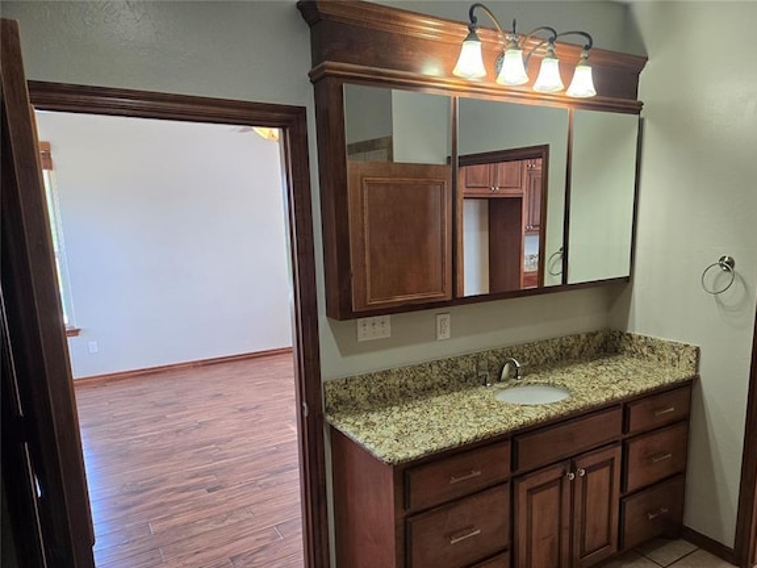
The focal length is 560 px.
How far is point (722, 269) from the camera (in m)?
2.44
